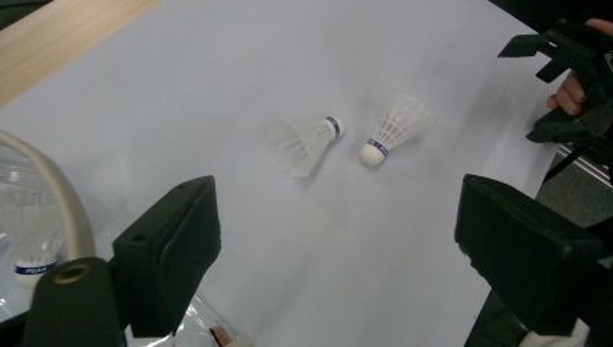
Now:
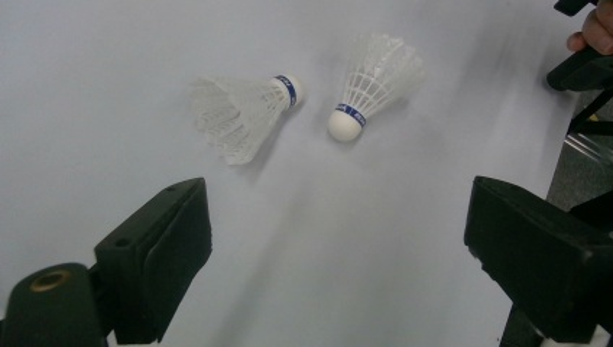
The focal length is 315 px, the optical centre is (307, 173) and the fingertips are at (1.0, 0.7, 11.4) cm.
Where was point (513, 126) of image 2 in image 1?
[504, 159]
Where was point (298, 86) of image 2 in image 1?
[341, 124]
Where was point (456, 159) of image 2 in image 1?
[456, 183]
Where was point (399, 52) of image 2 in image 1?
[414, 107]
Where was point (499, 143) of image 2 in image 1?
[491, 172]
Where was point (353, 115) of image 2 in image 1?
[379, 148]
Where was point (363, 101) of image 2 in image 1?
[387, 138]
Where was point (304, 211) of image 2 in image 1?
[340, 214]
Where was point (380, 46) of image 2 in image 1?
[401, 102]
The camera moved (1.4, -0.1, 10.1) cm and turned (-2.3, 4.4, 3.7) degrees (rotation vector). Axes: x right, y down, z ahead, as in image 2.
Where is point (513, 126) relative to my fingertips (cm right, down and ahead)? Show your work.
Match in image 1: (504, 159)
Lens distortion: small
Corrected for the turn = (504, 159) rotated by (2.3, -4.4, -3.7) degrees = (471, 136)
Disparity in x = 471 - 513 = -42 px
Pixels from centre = 471 - 307 = 164 px
Depth = (focal length * move right - pixels from centre * move ahead) / disparity = (315 * 1.4 - 164 * 10.1) / (-42) = (441 - 1656.4) / (-42) = -1215.4 / (-42) = 28.9 cm
Right of the camera: about 19.1 cm
Down from the camera: about -4.4 cm
Offset = (right, down, depth) - fingertips = (19.1, -4.4, 28.9) - (1.0, 0.7, 11.4) = (18.1, -5.1, 17.5) cm
Is that point where the fingertips would close? no
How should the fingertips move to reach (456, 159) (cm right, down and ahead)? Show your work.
Match in image 1: (456, 183)
Lens distortion: small
Corrected for the turn = (456, 183) rotated by (2.3, -4.4, -3.7) degrees = (427, 162)
Disparity in x = 427 - 456 = -29 px
Pixels from centre = 427 - 307 = 120 px
Depth = (focal length * move right - pixels from centre * move ahead) / disparity = (315 * 1.4 - 120 * 10.1) / (-29) = (441 - 1212) / (-29) = -771 / (-29) = 26.6 cm
Right of the camera = (x - centre x) * depth / focal length = (456 - 307) * 26.6 / 315 = 12.6 cm
Down from the camera = (y - centre y) * depth / focal length = (159 - 173) * 26.6 / 315 = -1.2 cm
Offset = (right, down, depth) - fingertips = (12.6, -1.2, 26.6) - (1.0, 0.7, 11.4) = (11.6, -1.9, 15.2) cm
Is that point where the fingertips would close? no
